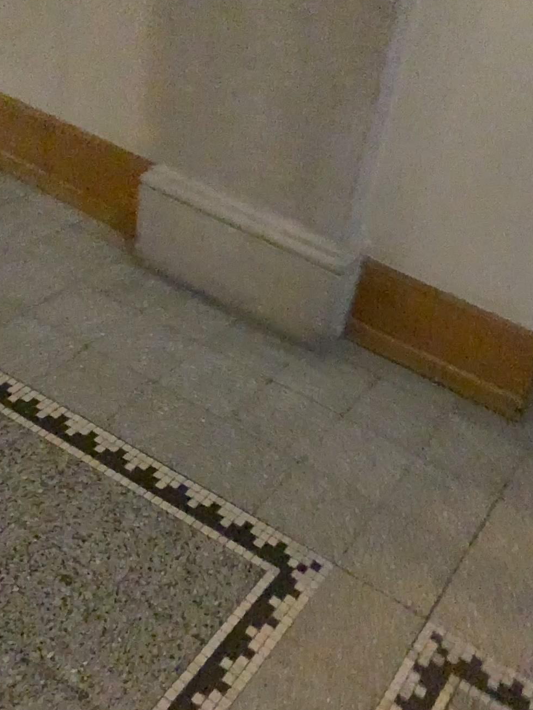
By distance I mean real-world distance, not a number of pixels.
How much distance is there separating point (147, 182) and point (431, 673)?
1.42 m

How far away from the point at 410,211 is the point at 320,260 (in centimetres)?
24

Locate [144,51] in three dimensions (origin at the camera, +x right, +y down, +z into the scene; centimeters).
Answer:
(-31, -77, 223)

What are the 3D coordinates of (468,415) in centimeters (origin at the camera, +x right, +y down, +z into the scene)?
(50, 15, 213)

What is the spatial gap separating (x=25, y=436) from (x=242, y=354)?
23.4 inches

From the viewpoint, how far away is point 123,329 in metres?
2.19

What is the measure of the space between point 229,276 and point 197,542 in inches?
31.9

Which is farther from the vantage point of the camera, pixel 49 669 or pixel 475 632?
pixel 475 632

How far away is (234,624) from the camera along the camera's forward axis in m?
1.54

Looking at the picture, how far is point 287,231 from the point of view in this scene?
2.11 meters

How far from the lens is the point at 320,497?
1.83m

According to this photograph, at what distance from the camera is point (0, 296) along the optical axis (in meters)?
2.22

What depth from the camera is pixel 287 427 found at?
199 centimetres

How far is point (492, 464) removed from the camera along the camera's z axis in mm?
1998

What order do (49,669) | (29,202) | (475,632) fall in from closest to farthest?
(49,669)
(475,632)
(29,202)

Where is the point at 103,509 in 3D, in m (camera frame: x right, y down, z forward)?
(-0.32, 0.31, 1.71)

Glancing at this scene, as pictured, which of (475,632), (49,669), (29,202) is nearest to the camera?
(49,669)

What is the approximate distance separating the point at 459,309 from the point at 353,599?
2.66 ft

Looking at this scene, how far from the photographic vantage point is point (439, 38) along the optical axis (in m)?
1.86

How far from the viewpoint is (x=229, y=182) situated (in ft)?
7.09

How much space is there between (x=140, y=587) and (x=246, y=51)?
1.19 meters

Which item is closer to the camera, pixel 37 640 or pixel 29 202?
pixel 37 640
